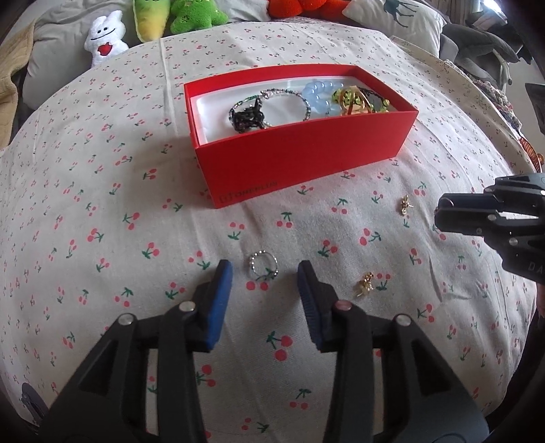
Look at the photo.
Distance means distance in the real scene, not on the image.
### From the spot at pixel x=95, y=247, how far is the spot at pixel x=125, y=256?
Approximately 3.3 centimeters.

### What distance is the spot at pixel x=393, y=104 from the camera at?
Approximately 14.6 centimeters.

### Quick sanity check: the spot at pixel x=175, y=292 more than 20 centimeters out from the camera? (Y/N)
N.

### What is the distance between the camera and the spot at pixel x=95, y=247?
Approximately 11.6 centimeters.

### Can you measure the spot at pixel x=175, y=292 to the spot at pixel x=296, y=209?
Approximately 9.3 centimeters.

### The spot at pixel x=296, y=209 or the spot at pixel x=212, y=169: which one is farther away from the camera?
The spot at pixel x=296, y=209.

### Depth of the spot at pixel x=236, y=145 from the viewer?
Approximately 10.4 centimeters.

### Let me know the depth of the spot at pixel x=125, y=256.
Approximately 11.5 centimeters.

